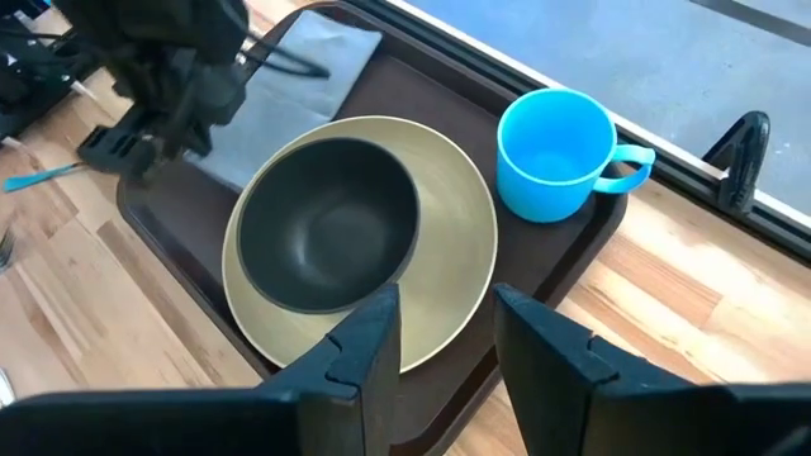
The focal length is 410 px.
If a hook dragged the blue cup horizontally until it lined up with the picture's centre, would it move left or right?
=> left
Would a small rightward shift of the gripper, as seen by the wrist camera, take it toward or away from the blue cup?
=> toward
